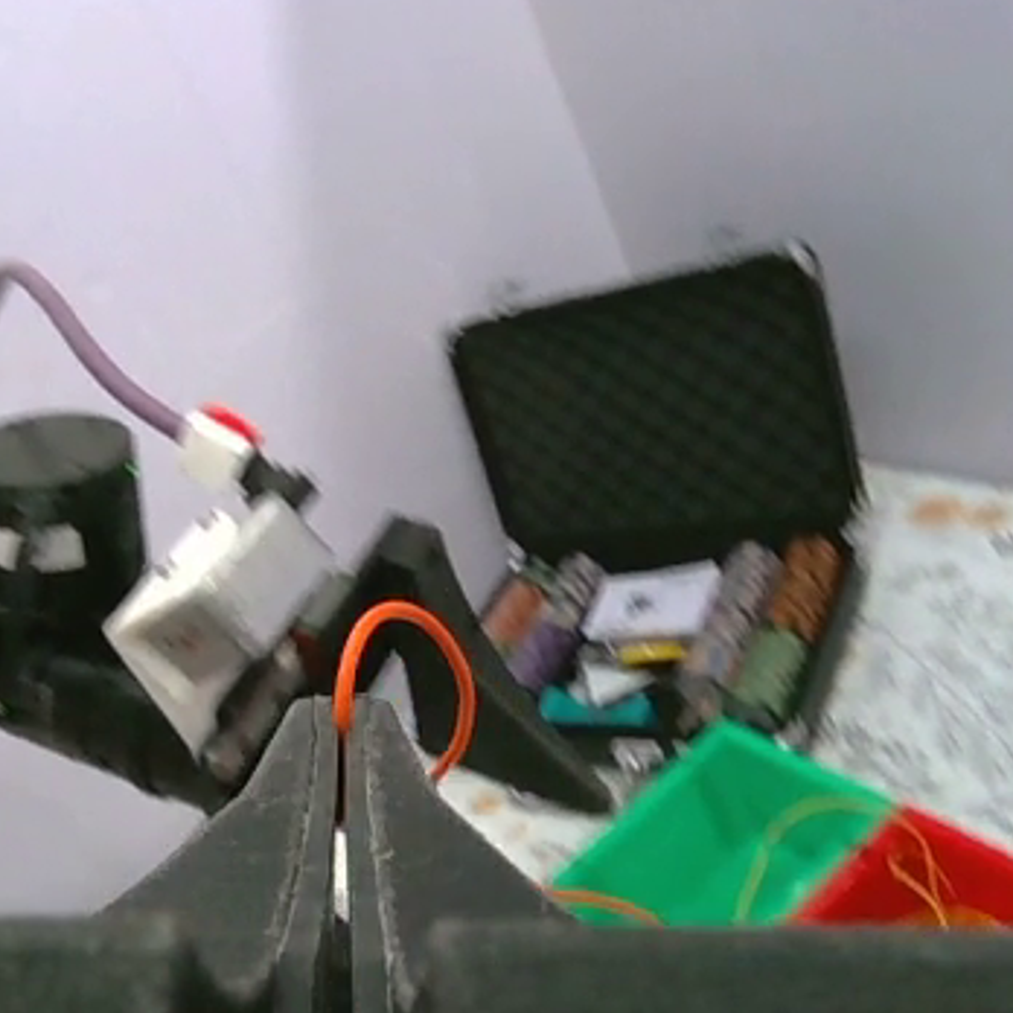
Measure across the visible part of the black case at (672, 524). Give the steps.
Physical size: about 28.9 cm
Opposite edges: (514, 562), (859, 480)
Apparent size = sqrt((859 - 514)^2 + (562 - 480)^2) = 355 px
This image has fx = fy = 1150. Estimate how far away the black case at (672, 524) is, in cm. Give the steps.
Distance = focal length * physical size / apparent size = 1150 * 28.9 / 355 = 93.6 cm
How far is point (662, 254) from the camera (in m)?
0.984
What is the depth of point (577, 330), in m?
0.876
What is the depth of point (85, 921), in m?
0.035
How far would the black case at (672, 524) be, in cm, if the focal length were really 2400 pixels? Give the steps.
Distance = focal length * physical size / apparent size = 2400 * 28.9 / 355 = 195.4 cm
